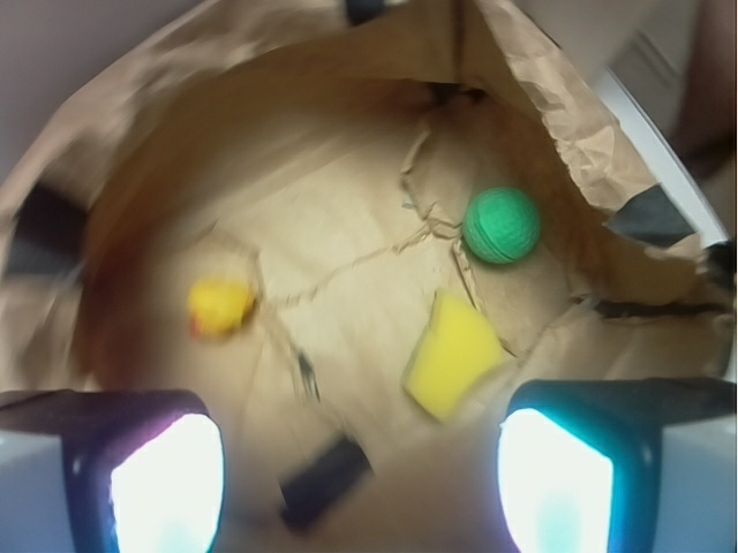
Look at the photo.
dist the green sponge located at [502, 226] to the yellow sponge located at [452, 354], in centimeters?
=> 7.1 centimeters
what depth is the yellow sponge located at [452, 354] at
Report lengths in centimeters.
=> 19.5 centimeters
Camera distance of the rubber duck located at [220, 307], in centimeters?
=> 20.5 centimeters
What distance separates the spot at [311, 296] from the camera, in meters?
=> 0.219 meters
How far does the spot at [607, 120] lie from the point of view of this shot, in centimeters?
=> 12.6 centimeters
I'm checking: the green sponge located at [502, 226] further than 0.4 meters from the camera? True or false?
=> false
